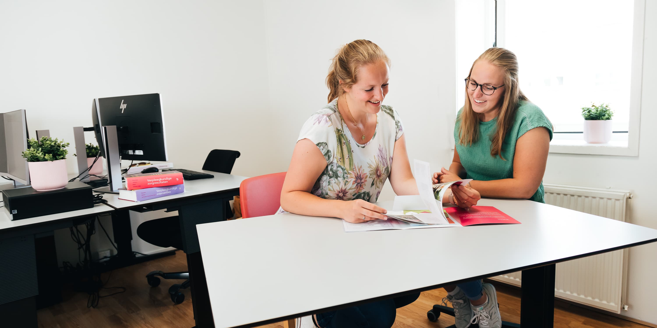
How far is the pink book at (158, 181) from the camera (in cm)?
200.8
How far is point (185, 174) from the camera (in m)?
2.588
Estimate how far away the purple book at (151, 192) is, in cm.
200.0
